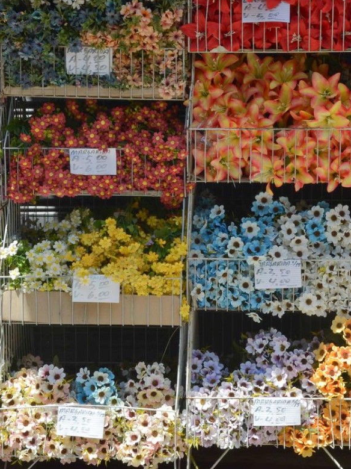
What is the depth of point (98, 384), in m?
3.018
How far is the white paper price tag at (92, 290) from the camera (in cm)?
288.3
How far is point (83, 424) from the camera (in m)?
2.889
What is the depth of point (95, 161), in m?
2.887
